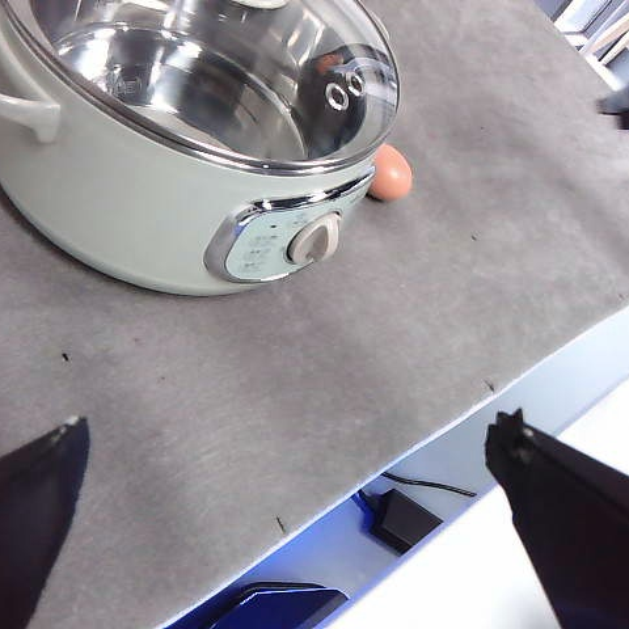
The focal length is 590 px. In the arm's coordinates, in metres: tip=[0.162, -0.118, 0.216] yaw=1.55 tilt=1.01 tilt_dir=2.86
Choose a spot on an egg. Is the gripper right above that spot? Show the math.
Egg: at (393, 173)
Going straight down, the gripper lands at: (127, 600)
Error right in the picture ~ 0.176 m
Error up in the picture ~ 0.352 m
Picture right, in the arm's axes = (cos(yaw), sin(yaw)) = (cos(1.55), sin(1.55)) = (0.021, 1.000)
Picture up, in the arm's axes = (-sin(yaw), cos(yaw)) = (-1.000, 0.021)
Move = error right * picture right + error up * picture up = 0.176 * (0.021, 1.000) + 0.352 * (-1.000, 0.021) = (-0.348, 0.183) m
Target = tip + move = (0.162, -0.118) + (-0.348, 0.183) = (-0.186, 0.065) m
Length of the move = sqrt((-0.348)**2 + 0.183**2) = 0.393 m
Lined up (within 0.02 m)? 0.393 >= 0.02, so no
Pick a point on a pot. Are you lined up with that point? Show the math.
Pot: at (186, 143)
Going straight down, the gripper lands at: (127, 600)
Error right in the picture ~ -0.023 m (as if seen from straight overhead; perspective puts the point's pixel right of the landing spot)
Error up in the picture ~ 0.172 m
Picture right, in the arm's axes = (cos(yaw), sin(yaw)) = (cos(1.55), sin(1.55)) = (0.021, 1.000)
Picture up, in the arm's axes = (-sin(yaw), cos(yaw)) = (-1.000, 0.021)
Move = error right * picture right + error up * picture up = -0.023 * (0.021, 1.000) + 0.172 * (-1.000, 0.021) = (-0.172, -0.019) m
Target = tip + move = (0.162, -0.118) + (-0.172, -0.019) = (-0.010, -0.137) m
Length of the move = sqrt((-0.172)**2 + (-0.019)**2) = 0.173 m
Lined up (within 0.02 m)? 0.173 >= 0.02, so no
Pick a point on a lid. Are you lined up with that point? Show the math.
Lid: at (248, 84)
Going straight down, the gripper lands at: (127, 600)
Error right in the picture ~ 0.028 m
Error up in the picture ~ 0.355 m
Picture right, in the arm's axes = (cos(yaw), sin(yaw)) = (cos(1.55), sin(1.55)) = (0.021, 1.000)
Picture up, in the arm's axes = (-sin(yaw), cos(yaw)) = (-1.000, 0.021)
Move = error right * picture right + error up * picture up = 0.028 * (0.021, 1.000) + 0.355 * (-1.000, 0.021) = (-0.354, 0.035) m
Target = tip + move = (0.162, -0.118) + (-0.354, 0.035) = (-0.192, -0.083) m
Length of the move = sqrt((-0.354)**2 + 0.035**2) = 0.356 m
Lined up (within 0.02 m)? 0.356 >= 0.02, so no
